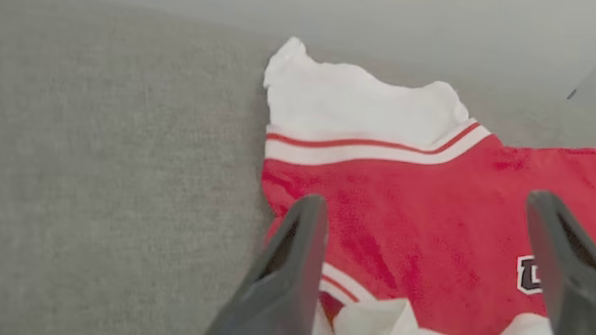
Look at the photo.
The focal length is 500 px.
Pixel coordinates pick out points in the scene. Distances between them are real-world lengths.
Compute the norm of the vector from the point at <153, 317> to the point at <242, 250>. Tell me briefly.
About 0.046 m apart.
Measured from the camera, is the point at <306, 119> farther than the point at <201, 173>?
yep
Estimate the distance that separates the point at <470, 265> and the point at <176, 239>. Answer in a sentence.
That's roughly 0.154 m.
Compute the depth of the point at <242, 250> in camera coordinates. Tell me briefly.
Approximately 0.245 m.
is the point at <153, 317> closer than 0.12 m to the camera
nope
